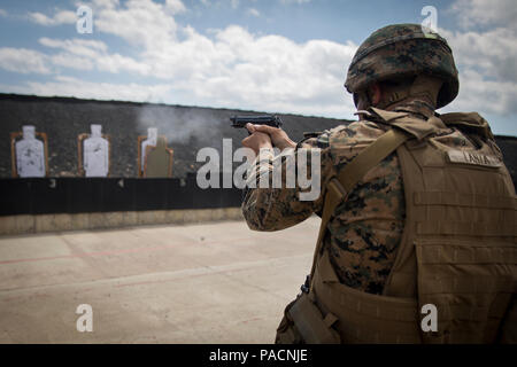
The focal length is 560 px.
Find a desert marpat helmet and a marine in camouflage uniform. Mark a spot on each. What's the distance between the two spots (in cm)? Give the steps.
Desert marpat helmet: at (403, 60), depth ≈ 148.1 cm
Marine in camouflage uniform: at (376, 190), depth ≈ 137.4 cm
Offset across the image ≈ 35.7 cm
Depth offset = 148.1 − 137.4 = 10.7 cm
Straight-line distance = √(offset across the image² + depth offset²) = √(35.7² + 10.7²) = 37.3 cm
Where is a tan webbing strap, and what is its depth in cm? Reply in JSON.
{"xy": [354, 178], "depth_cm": 137.3}
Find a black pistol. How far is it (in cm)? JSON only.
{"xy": [255, 120], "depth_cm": 196.0}
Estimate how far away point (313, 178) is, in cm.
138.8
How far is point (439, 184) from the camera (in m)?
1.37
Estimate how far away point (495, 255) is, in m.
1.40
